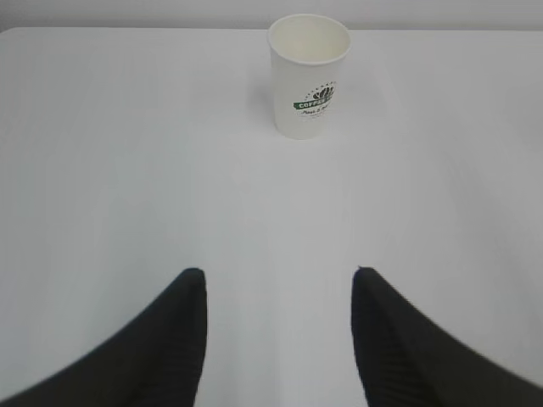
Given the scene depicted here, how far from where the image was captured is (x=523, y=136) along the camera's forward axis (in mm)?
443

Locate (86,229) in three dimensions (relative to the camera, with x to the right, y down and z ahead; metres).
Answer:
(-0.159, 0.034, 0.360)

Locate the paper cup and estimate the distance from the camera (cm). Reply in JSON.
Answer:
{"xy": [308, 76], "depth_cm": 36.8}

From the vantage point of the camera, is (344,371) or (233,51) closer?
(344,371)

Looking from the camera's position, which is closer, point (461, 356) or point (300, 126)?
point (461, 356)

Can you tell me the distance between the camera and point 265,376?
287 mm

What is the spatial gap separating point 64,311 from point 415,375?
30.6 cm

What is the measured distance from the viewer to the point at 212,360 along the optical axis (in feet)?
0.960

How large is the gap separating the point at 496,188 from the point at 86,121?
1.375 ft

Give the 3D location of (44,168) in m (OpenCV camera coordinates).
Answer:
(-0.218, -0.021, 0.405)

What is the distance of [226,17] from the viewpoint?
1.869 feet

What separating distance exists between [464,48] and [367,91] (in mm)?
165

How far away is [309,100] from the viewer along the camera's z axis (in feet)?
1.290

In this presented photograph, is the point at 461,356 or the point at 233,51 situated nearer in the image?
the point at 461,356

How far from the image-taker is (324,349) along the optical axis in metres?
0.298

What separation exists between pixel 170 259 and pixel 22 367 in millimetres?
122

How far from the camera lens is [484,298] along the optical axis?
1.076 feet

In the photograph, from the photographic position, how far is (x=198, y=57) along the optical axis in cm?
52.5
